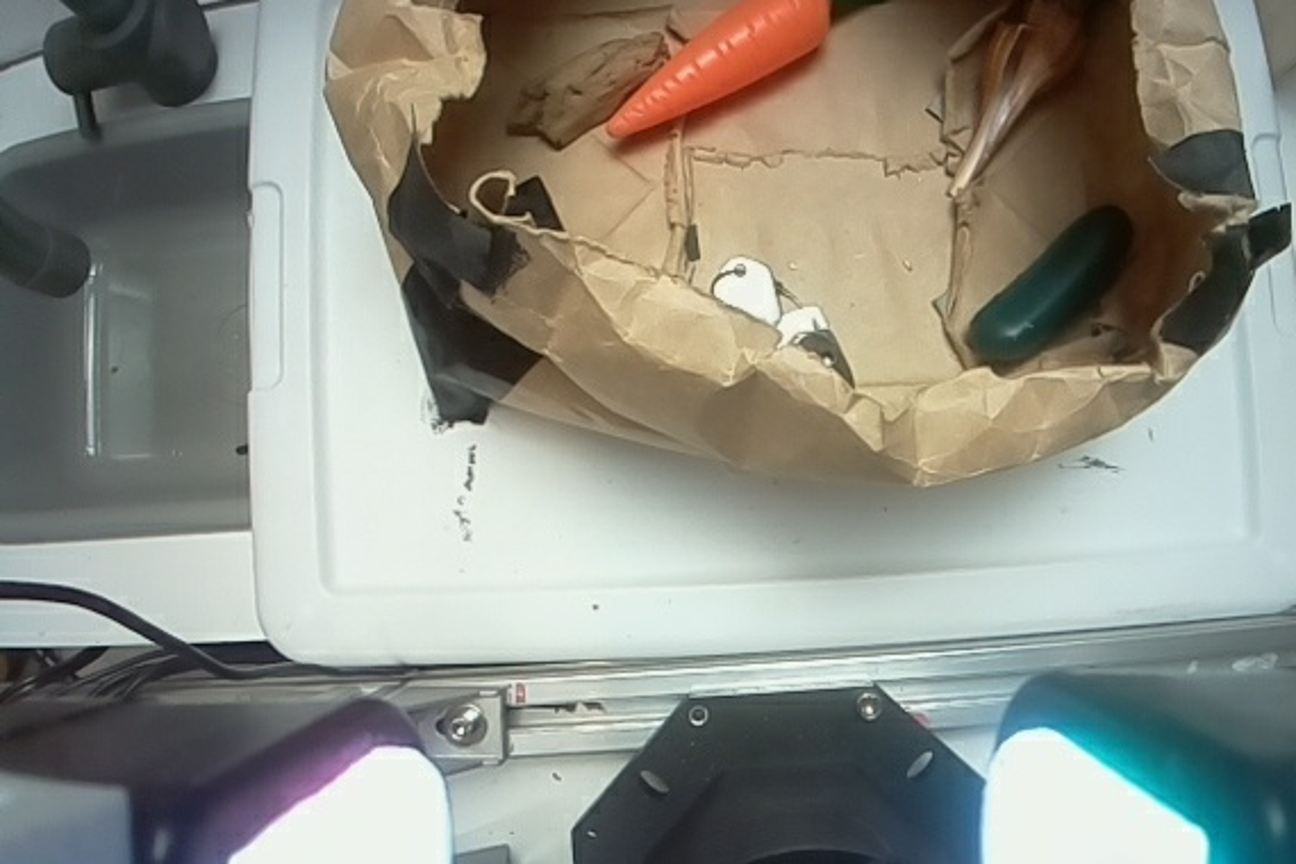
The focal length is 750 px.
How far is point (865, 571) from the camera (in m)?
0.281
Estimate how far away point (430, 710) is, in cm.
28.3
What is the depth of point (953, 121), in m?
0.288
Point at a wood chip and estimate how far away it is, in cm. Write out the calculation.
Pixel: (590, 78)
Opposite edges: (515, 135), (672, 35)
Span in the image = √((672 - 515)² + (135 - 35)²) = 186 px
Actual span ≈ 7.5 cm
Depth = focal length · actual span / span in the image = 750 · 7.5 / 186 = 30.2 cm
